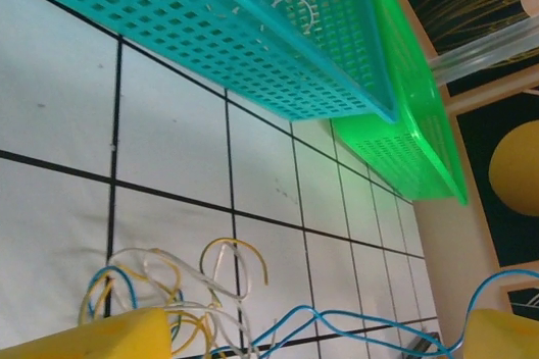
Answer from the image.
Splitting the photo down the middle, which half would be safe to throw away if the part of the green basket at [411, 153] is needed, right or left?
left
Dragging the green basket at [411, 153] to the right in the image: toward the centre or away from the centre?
away from the centre
